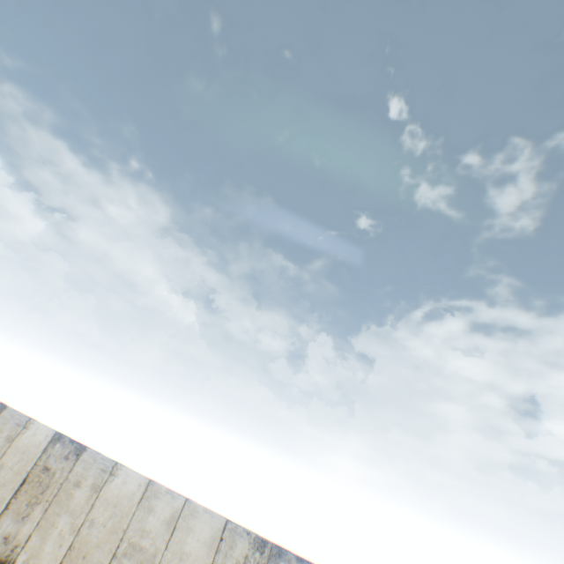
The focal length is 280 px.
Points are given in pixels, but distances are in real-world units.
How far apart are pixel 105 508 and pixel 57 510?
4.54ft

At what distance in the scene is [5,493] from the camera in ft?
26.5

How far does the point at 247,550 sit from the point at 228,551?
1.48 feet

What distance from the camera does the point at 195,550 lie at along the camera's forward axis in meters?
6.81

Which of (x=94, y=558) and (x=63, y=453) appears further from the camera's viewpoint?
(x=63, y=453)

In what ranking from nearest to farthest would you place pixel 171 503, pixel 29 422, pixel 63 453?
pixel 171 503 → pixel 63 453 → pixel 29 422

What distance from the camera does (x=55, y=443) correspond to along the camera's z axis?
867 centimetres

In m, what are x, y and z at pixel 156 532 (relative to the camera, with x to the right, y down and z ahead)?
(-3.16, 6.31, 7.10)

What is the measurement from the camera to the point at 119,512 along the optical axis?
7449 mm

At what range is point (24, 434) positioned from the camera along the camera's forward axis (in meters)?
8.96

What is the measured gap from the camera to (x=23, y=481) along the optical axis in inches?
322

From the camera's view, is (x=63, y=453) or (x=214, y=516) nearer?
(x=214, y=516)

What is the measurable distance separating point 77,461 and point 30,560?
2138 millimetres

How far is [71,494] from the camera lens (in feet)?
25.7

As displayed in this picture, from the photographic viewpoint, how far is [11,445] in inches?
347

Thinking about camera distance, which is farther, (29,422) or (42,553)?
(29,422)

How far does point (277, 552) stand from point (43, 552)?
6.02 m

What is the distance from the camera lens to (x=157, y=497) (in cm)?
752

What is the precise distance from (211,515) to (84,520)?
3.46 m

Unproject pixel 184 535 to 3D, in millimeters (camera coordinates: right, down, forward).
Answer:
(-2416, 6286, 6996)

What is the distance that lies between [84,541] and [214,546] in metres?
3.46

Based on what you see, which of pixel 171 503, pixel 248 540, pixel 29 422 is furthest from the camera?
pixel 29 422

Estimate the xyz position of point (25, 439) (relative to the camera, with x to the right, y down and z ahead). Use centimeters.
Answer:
(-806, 495, 888)
